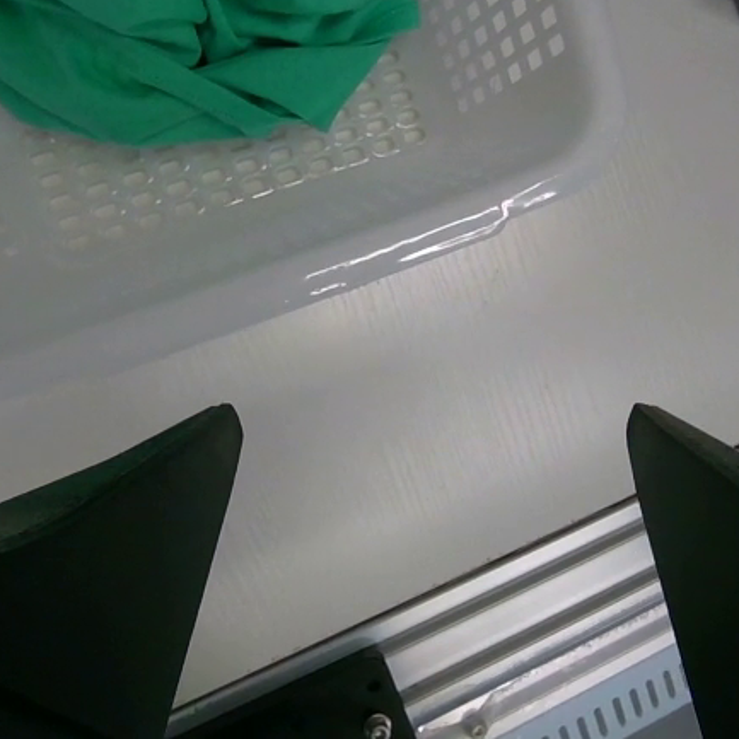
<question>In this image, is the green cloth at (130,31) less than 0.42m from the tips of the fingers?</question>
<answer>Yes</answer>
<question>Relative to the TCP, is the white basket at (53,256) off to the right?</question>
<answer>No</answer>
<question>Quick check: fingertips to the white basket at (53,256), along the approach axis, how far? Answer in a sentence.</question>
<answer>Measured along the approach axis, the fingertips are short of the white basket at (53,256) by 12.5cm.</answer>
